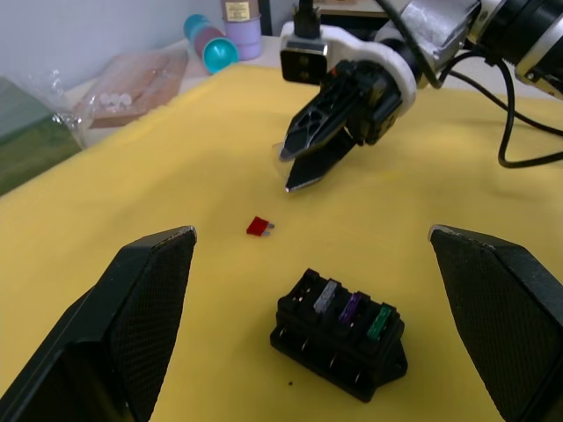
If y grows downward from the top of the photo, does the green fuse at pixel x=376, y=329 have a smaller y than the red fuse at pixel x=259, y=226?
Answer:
no
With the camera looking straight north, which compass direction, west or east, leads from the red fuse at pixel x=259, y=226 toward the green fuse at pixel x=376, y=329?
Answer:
east
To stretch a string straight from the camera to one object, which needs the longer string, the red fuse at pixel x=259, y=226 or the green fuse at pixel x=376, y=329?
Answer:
the red fuse
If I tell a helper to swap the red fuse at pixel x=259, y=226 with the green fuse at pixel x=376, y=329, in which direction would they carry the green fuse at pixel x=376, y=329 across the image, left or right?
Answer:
left
